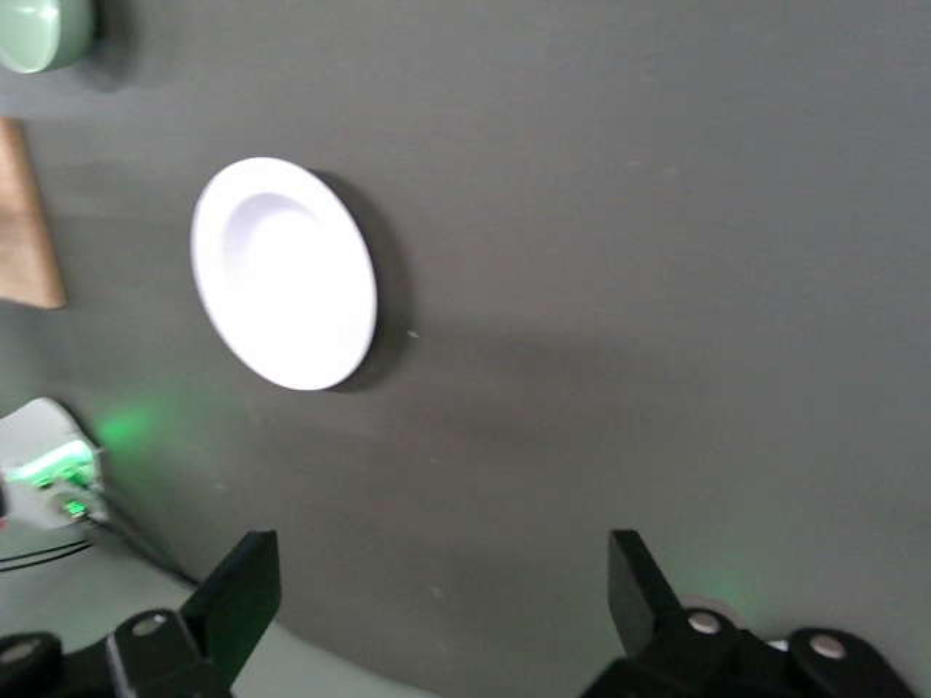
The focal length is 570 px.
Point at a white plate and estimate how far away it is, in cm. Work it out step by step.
Position in the image: (280, 255)
Opposite edges: (246, 161), (322, 388)
Size in the image = √((322 - 246)² + (388 - 161)²) = 239 px
Real size ≈ 21.6 cm
Distance = focal length × real size / size in the image = 570 × 21.6 / 239 = 51.5 cm
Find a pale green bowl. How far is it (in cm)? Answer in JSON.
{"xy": [47, 35], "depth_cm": 54.8}
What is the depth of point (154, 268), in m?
0.647
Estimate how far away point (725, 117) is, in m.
0.354
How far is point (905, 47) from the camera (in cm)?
30.6
